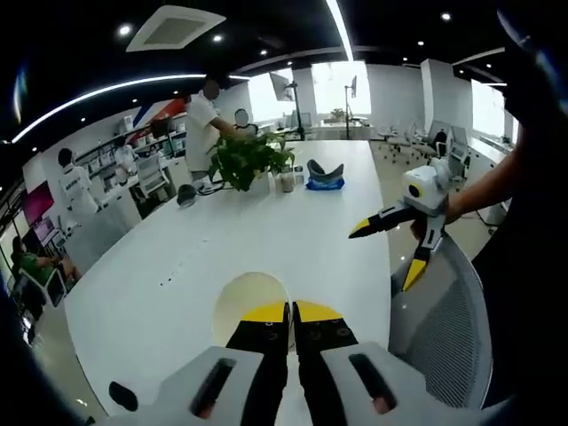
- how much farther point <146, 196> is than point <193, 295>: 178.1 cm
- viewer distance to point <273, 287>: 12.7 cm
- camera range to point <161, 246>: 62.5 cm
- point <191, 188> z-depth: 94.1 cm
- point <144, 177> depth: 215.2 cm
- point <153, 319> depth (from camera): 34.3 cm
